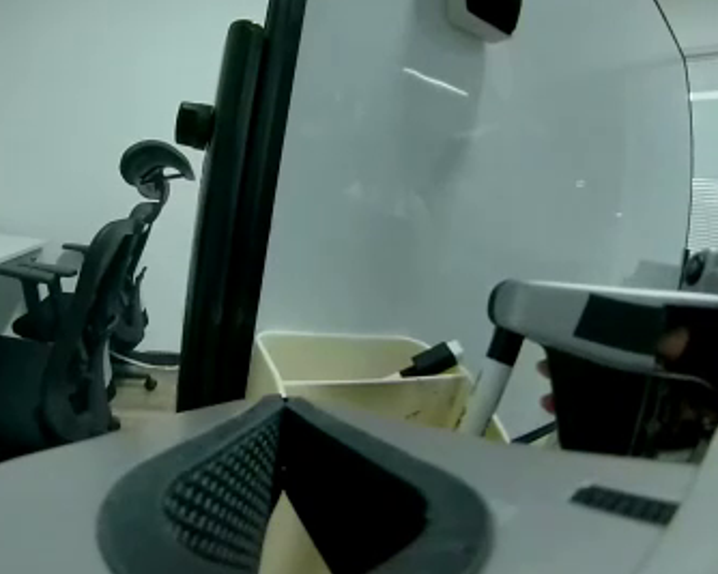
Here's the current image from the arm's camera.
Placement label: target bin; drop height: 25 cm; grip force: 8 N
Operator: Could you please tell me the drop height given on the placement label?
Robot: The drop height given is 25 cm.
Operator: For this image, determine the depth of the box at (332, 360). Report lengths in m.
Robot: Along the camera's viewing axis, the box at (332, 360) is 0.204 m out.
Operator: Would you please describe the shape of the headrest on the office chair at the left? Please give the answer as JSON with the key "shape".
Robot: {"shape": "curved"}
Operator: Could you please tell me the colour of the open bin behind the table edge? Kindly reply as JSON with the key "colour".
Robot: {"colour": "pale yellow"}
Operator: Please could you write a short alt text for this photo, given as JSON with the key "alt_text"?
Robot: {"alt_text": "A wide-angle view from a gripper in an office, with furniture on the left and a glossy pale panel behind the work surface."}
